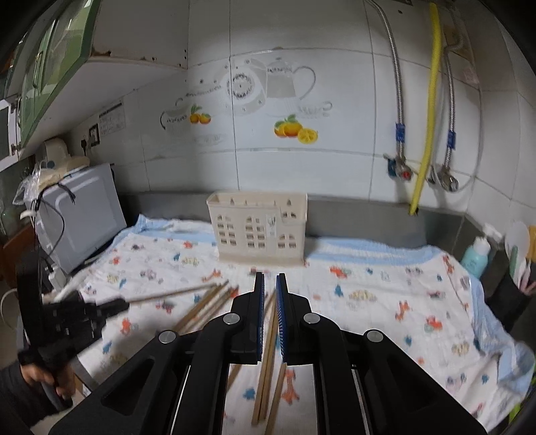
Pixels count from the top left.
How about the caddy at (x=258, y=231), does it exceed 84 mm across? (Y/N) Y
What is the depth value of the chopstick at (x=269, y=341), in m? 0.276 m
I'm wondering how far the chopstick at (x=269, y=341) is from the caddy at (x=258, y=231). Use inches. 8.1 in
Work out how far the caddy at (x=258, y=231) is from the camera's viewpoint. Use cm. 40.1 cm
